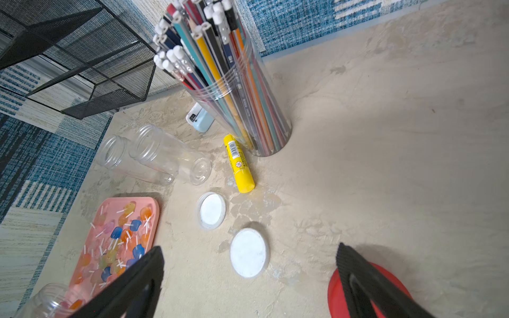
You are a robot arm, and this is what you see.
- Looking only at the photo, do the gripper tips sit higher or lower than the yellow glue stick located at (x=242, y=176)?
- Lower
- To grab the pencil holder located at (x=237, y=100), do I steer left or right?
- Left
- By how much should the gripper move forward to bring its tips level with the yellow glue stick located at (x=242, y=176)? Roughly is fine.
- 6 in
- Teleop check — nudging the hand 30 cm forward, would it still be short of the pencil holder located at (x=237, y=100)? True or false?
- False
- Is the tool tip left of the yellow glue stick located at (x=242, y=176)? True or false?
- False
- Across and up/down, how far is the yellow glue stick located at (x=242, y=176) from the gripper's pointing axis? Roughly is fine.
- 1 in to the left; 2 in down
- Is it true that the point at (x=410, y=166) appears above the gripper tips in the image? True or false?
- True
